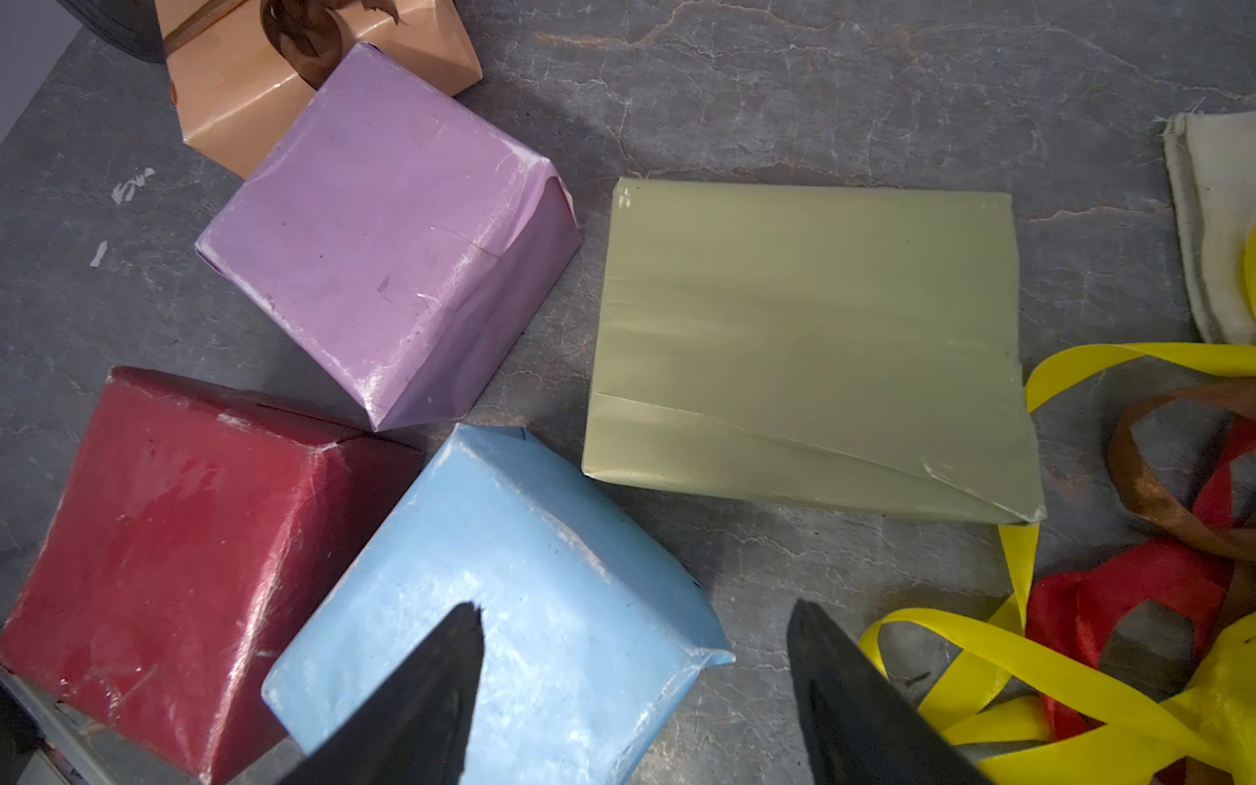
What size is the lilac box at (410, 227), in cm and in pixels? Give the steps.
True size ≈ 12.9 cm
Edge pixels: (309, 353), (493, 127)
Size in pixels = sqrt((493 - 309)^2 + (353 - 127)^2) = 291 px
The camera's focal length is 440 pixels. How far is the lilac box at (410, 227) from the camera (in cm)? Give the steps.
Distance = focal length * true size / size in pixels = 440 * 12.9 / 291 = 19.5 cm
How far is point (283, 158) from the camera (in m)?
0.222
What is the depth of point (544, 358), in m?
0.268
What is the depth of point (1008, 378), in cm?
16.8
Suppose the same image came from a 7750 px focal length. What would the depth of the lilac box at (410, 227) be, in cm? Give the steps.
Distance = focal length * true size / size in pixels = 7750 * 12.9 / 291 = 343.6 cm
